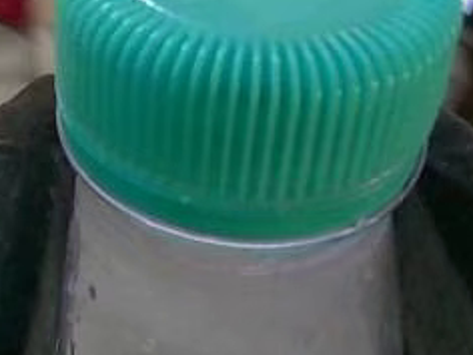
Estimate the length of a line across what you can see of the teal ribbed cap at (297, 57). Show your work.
Actual span ≈ 3.2 cm
Edges: (57, 57), (451, 57)
Apparent span = 451 - 57 = 394 px
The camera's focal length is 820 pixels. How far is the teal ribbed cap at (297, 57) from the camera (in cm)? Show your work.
Distance from the camera = focal length · actual span / apparent span = 820 · 3.2 / 394 = 6.7 cm
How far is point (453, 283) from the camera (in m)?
0.064
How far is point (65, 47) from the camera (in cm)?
6.8
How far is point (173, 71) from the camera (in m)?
0.061
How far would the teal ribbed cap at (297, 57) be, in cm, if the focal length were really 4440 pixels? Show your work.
Distance from the camera = focal length · actual span / apparent span = 4440 · 3.2 / 394 = 36.1 cm
